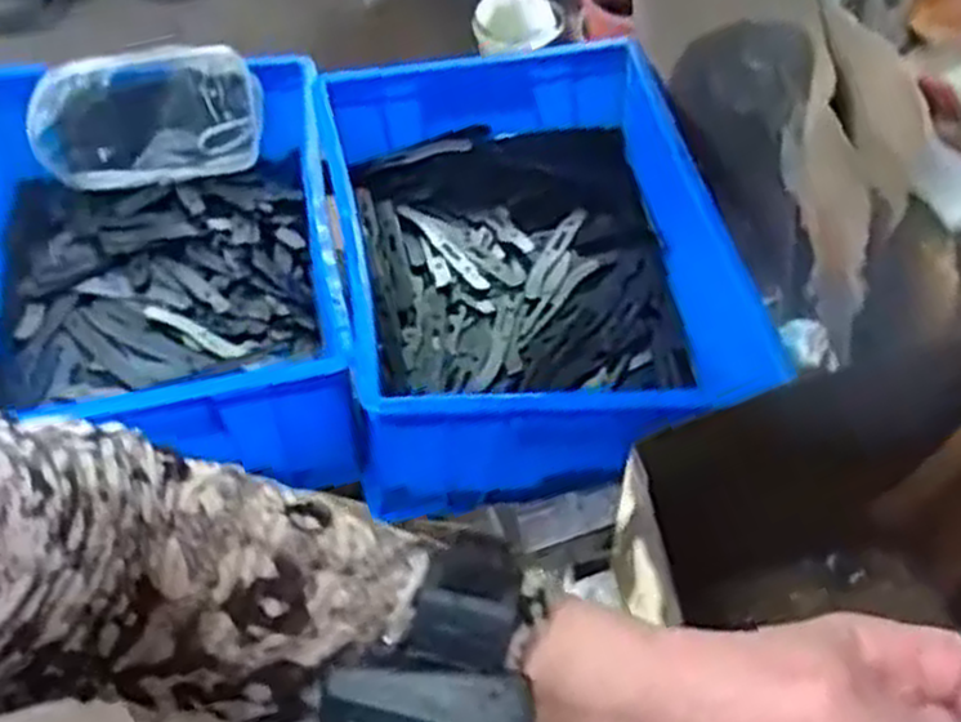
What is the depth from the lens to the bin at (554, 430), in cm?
84.4
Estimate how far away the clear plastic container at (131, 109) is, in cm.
90.0
